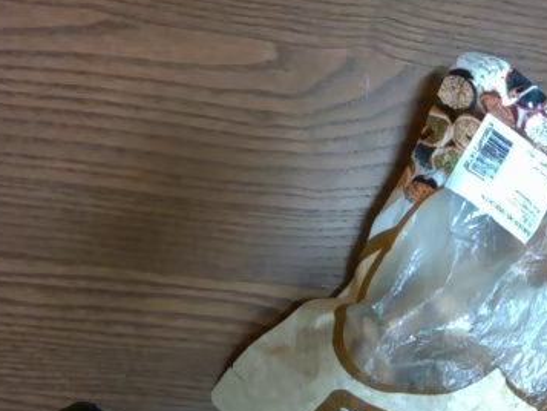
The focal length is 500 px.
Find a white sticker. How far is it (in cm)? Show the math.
Position in the image: (507, 178)
Edge pixels: (484, 210), (531, 145)
Size in pixels = √((531 − 484)² + (210 − 145)²) = 80 px
Actual size ≈ 3.6 cm
Distance = focal length × actual size / size in pixels = 500 × 3.6 / 80 = 22.5 cm
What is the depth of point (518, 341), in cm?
22.4
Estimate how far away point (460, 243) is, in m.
0.217
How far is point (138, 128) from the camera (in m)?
0.249
